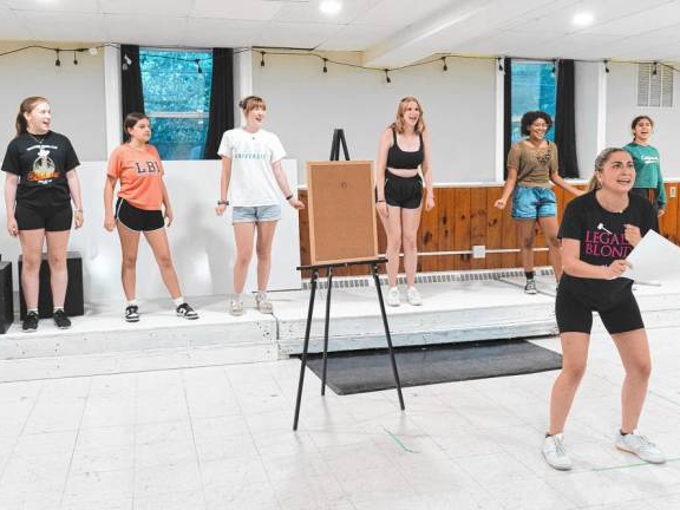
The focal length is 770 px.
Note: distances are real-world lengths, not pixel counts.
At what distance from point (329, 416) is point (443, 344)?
162cm

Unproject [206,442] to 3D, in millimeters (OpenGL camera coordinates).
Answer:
(-573, -800, -3275)

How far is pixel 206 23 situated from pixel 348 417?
4.01 meters

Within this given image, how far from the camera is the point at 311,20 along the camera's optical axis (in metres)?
6.27

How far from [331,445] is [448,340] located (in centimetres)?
195

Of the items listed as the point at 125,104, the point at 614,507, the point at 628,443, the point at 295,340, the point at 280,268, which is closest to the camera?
the point at 614,507

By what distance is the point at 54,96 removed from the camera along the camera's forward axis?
7.54 metres

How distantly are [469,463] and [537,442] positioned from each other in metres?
0.40

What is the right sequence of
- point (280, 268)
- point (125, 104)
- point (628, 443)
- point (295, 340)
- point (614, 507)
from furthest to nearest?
point (125, 104) → point (280, 268) → point (295, 340) → point (628, 443) → point (614, 507)

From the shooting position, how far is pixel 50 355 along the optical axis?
170 inches

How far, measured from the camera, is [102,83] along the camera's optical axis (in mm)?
7570

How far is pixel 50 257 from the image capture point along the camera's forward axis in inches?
176

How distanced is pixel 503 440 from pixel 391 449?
491 millimetres

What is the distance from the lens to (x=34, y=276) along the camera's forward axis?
4443 millimetres

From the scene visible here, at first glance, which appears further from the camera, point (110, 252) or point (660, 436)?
point (110, 252)

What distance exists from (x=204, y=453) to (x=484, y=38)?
5344 millimetres

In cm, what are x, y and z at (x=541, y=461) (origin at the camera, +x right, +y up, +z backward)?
(79, -81, -302)

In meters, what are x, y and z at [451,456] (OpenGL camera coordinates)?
(0.45, -0.81, -3.09)

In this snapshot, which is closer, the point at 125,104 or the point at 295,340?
the point at 295,340

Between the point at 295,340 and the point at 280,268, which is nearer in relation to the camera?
the point at 295,340

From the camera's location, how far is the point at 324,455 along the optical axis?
311 centimetres

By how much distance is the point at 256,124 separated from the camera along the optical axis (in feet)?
15.3

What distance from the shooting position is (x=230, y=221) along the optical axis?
5545 millimetres
